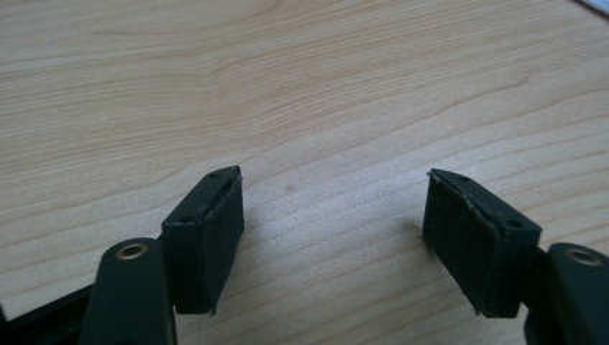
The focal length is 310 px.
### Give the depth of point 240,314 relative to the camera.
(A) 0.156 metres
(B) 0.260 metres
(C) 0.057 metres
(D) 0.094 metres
(D)

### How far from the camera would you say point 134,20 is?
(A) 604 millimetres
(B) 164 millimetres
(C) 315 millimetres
(B)

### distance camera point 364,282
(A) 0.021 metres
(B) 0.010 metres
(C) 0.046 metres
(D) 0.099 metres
(D)

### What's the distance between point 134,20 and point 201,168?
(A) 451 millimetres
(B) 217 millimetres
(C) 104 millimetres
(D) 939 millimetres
(C)

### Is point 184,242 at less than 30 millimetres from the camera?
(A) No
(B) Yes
(A)

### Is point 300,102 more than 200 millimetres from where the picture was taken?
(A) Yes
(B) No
(B)

